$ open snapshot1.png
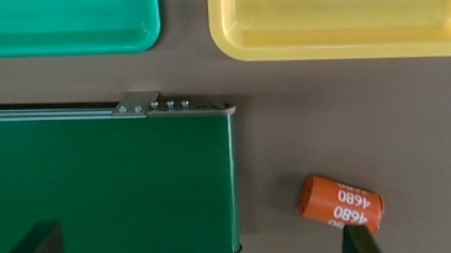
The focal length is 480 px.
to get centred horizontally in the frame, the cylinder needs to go left.
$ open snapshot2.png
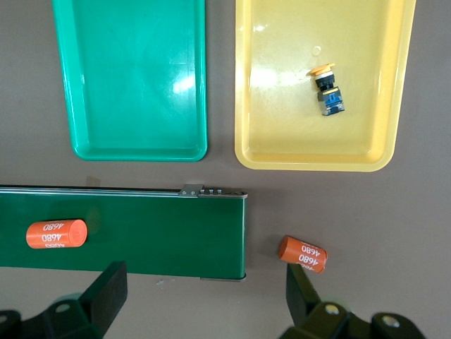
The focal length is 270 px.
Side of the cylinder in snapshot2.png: left.
